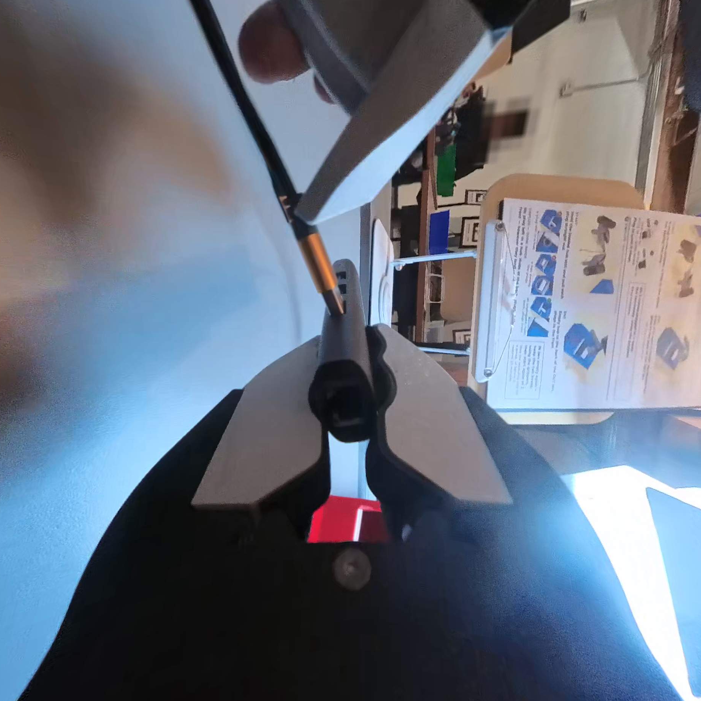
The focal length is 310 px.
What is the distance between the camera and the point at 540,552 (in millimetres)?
54

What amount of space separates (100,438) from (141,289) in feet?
0.17

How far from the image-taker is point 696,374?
46.9 centimetres

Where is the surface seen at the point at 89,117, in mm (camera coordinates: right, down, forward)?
(-76, -67, 91)

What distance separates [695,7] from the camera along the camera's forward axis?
0.10 meters

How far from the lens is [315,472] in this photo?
69 millimetres

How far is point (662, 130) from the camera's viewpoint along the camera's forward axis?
10.891 feet

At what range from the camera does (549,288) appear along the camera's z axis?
0.42 metres

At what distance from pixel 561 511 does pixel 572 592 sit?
0.050 ft

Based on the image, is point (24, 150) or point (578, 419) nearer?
point (24, 150)

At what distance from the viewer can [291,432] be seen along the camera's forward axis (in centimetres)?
7.9

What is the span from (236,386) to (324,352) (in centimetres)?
9.1

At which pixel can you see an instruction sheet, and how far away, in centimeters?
(603, 306), 42.8 centimeters

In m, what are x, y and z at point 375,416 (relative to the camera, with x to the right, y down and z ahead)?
(0.007, 0.018, 0.084)

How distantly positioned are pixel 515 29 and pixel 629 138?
11.277ft

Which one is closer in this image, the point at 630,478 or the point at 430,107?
the point at 430,107

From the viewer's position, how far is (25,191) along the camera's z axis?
78 mm

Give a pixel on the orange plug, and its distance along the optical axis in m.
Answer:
(317,263), 0.098 m

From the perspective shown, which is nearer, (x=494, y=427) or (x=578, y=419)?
(x=494, y=427)

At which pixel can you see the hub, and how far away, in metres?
(341, 334), 0.093 metres
